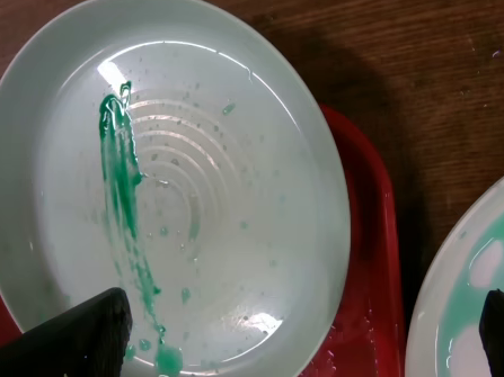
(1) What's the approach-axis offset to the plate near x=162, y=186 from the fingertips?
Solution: About 7.7 cm.
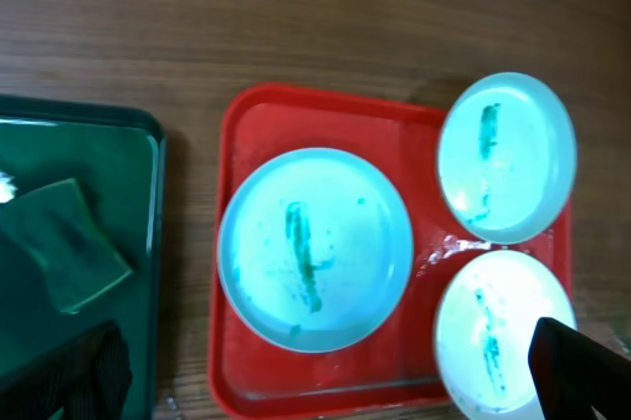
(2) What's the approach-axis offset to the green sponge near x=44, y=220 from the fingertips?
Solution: About 20.0 cm.
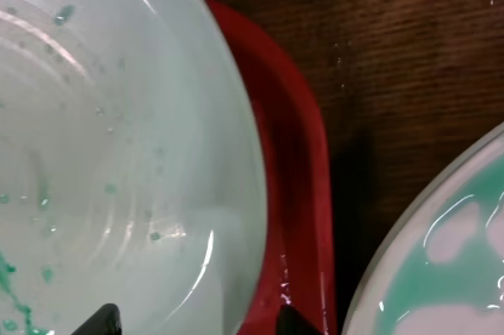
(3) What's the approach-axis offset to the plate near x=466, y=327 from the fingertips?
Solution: About 1.1 cm.
